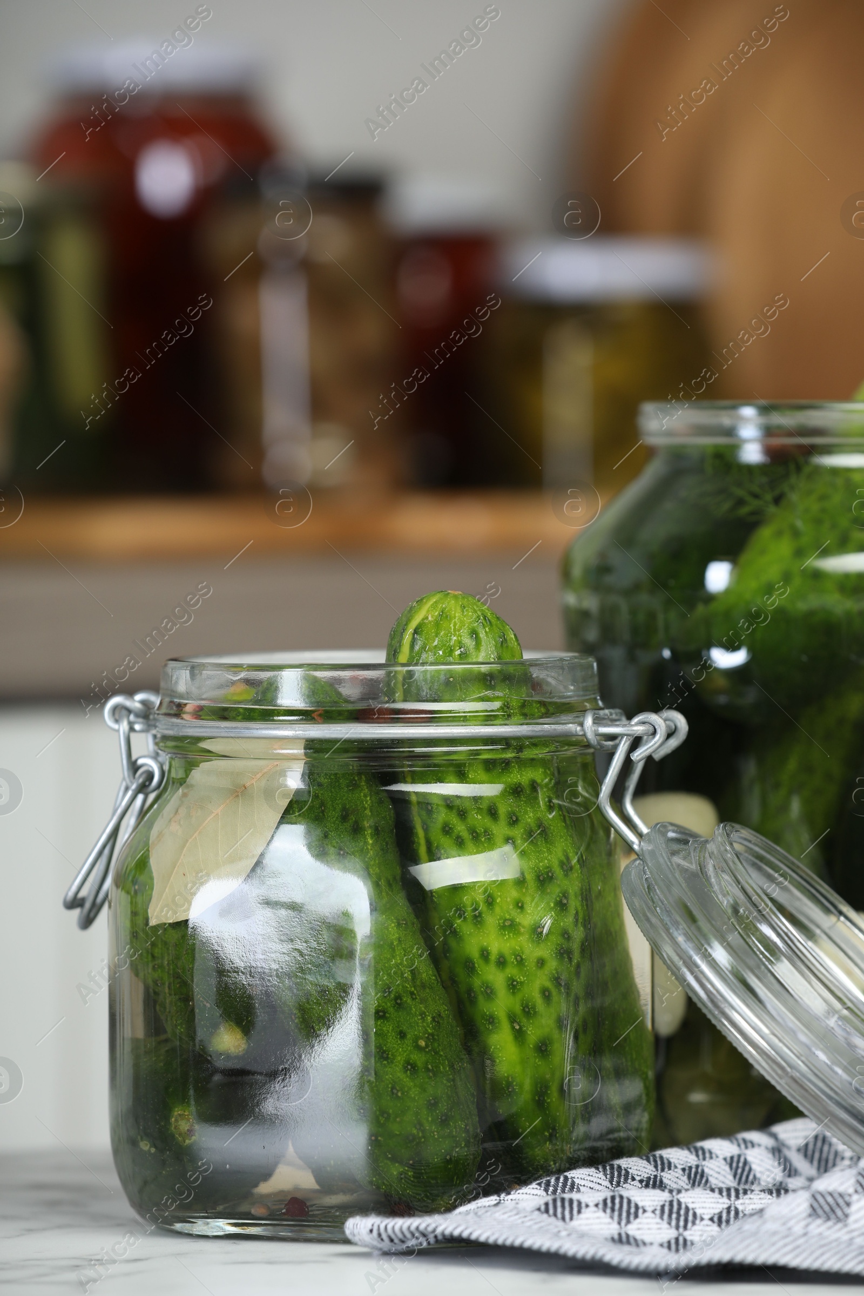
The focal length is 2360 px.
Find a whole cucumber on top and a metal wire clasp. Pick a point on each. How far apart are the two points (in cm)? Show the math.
Whole cucumber on top: at (522, 908), depth ≈ 46.5 cm
Metal wire clasp: at (123, 801), depth ≈ 50.8 cm
Offset in the image plane ≈ 8.6 cm
Depth offset = 50.8 - 46.5 = 4.3 cm
Total distance = sqrt(offset in the image plane^2 + depth offset^2) = sqrt(8.6^2 + 4.3^2) = 9.6 cm
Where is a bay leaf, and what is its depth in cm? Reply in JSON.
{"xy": [216, 830], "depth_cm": 47.2}
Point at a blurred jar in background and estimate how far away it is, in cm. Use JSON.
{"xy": [164, 254], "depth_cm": 112.8}
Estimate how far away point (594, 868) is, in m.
0.486
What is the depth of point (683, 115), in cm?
122.7
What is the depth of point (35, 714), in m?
1.085
